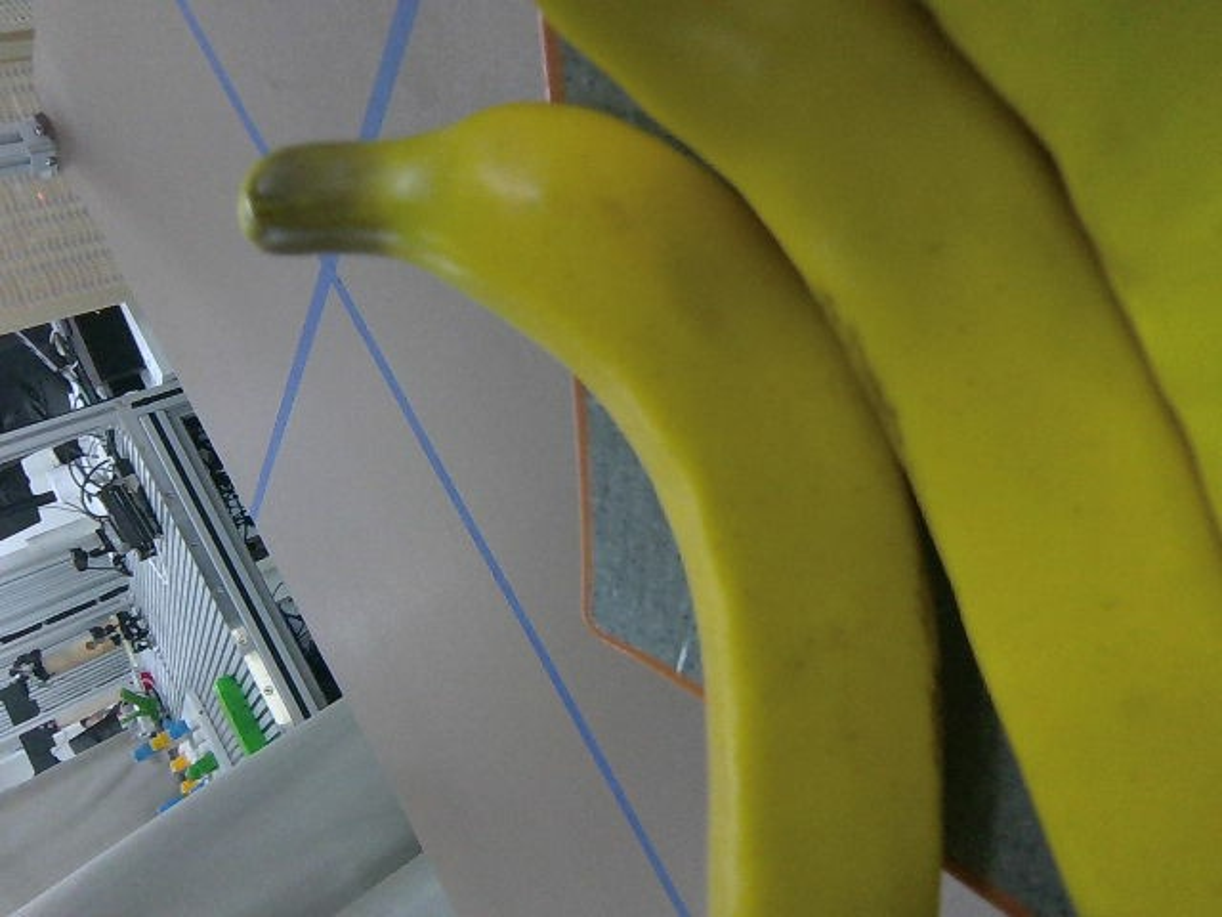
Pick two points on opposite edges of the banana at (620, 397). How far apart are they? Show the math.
Actual size ~ 11.7 cm
Edges: (440, 133), (938, 863)
Size in pixels = sqrt((938 - 440)**2 + (863 - 133)**2) = 884 px
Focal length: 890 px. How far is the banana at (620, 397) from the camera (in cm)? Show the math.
Depth = focal length * actual size / size in pixels = 890 * 11.7 / 884 = 11.8 cm
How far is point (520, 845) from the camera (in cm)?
53.4
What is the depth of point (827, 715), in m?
0.11
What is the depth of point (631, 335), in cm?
11.1
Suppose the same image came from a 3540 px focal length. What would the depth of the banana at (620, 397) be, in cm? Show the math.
Depth = focal length * actual size / size in pixels = 3540 * 11.7 / 884 = 46.9 cm
